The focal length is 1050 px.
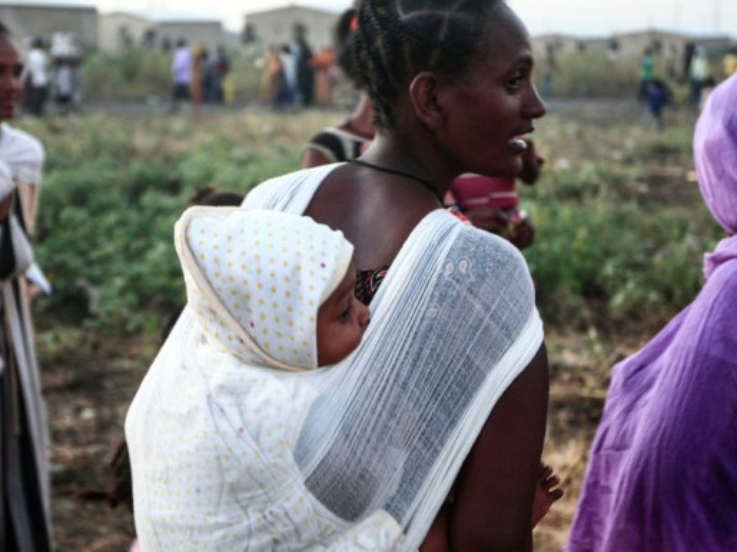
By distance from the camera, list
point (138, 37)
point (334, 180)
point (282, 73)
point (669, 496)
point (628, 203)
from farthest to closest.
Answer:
point (138, 37)
point (282, 73)
point (628, 203)
point (669, 496)
point (334, 180)

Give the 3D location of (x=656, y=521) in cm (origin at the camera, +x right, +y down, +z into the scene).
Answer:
(59, 51, 218)

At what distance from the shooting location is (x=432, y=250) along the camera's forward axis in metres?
1.51

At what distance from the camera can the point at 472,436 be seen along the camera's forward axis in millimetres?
1502

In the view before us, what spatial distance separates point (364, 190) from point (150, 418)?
487mm

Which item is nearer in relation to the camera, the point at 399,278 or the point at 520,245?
the point at 399,278

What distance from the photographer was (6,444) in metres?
3.55

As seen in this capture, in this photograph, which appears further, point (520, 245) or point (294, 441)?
point (520, 245)

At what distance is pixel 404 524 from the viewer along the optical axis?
1492mm

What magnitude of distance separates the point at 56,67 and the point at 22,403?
18.3 metres

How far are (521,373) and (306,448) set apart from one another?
33 centimetres

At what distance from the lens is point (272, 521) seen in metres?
1.42

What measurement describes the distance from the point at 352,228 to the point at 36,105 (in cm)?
1855

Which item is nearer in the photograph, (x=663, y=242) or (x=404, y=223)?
(x=404, y=223)

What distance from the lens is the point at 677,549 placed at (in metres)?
2.16

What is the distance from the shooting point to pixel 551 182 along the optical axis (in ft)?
35.3

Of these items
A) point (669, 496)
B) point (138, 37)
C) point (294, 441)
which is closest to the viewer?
point (294, 441)

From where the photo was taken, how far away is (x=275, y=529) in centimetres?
142

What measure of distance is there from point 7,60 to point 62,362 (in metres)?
3.49

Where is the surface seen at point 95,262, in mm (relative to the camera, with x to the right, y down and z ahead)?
(-2236, -112, 8552)

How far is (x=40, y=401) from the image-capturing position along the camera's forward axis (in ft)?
12.1

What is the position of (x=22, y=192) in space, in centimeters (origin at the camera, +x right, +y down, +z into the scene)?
(-121, -29, 365)

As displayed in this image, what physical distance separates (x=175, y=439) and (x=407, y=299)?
1.24ft
